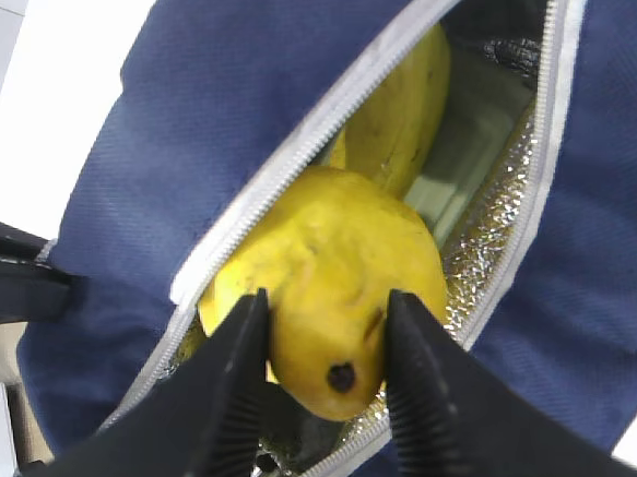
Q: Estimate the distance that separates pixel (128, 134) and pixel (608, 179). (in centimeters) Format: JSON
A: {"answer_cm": 14.4}
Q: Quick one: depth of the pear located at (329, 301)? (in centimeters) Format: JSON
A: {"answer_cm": 11.3}
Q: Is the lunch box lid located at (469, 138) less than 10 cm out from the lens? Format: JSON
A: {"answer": false}
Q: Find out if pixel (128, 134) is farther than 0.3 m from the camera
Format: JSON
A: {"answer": false}
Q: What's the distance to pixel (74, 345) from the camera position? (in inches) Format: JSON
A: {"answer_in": 8.7}
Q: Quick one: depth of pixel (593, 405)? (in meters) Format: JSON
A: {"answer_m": 0.183}
